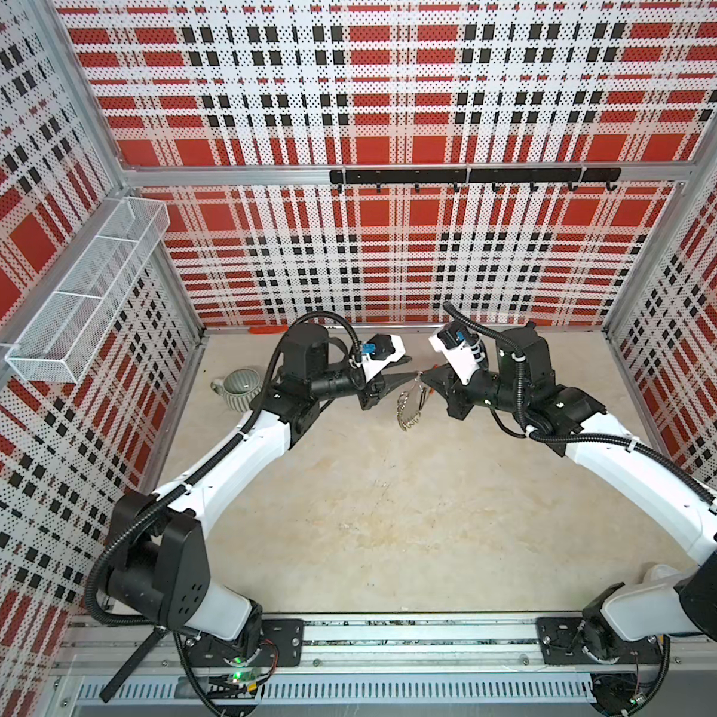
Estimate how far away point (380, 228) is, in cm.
105.9
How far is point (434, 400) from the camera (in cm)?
109.0
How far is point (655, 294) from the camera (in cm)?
109.4
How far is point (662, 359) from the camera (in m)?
1.065
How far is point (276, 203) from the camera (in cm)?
100.3
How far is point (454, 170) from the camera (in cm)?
91.0
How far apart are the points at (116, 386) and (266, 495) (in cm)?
39.2
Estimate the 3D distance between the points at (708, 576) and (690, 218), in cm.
84.3
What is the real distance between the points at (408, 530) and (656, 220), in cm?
90.6
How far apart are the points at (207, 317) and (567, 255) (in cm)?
100.0
